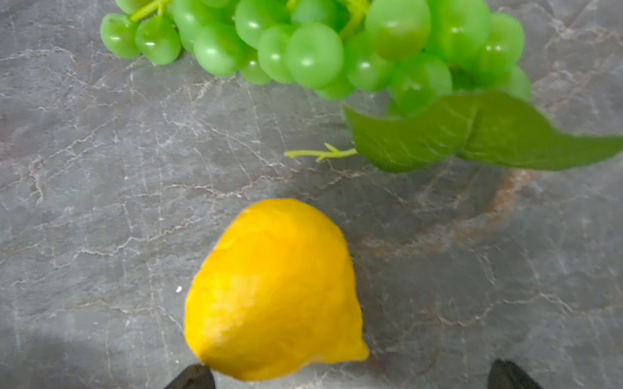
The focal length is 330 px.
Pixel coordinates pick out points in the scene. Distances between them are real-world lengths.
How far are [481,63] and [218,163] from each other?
11.6 cm

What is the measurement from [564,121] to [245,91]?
0.14 meters

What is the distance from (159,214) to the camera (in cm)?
16.4

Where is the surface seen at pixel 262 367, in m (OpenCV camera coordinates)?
(-0.013, 0.043, 0.092)

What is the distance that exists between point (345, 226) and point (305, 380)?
2.32 inches

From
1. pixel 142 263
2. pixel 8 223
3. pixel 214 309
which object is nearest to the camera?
pixel 214 309

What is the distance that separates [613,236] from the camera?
0.11m

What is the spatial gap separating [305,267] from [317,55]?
2.32 inches

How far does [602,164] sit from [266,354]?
0.432 feet

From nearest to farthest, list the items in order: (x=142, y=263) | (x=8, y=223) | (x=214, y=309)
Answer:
(x=214, y=309)
(x=142, y=263)
(x=8, y=223)

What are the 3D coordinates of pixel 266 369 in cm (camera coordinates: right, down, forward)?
(-1.1, 4.4, 9.3)

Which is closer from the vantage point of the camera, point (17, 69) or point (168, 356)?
point (168, 356)

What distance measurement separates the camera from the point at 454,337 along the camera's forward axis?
0.12m

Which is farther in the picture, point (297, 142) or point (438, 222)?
point (297, 142)

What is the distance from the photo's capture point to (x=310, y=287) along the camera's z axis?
9.8cm

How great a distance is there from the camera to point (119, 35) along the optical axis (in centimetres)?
16.6

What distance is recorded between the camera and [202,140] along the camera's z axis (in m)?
0.16

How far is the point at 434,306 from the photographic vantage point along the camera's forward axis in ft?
0.41

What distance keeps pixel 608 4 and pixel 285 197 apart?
15.0 centimetres

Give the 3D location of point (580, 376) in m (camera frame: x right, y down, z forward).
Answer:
(0.093, 0.059, 0.107)

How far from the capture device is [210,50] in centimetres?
13.1

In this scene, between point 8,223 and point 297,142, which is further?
point 8,223

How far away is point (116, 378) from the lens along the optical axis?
15.9cm
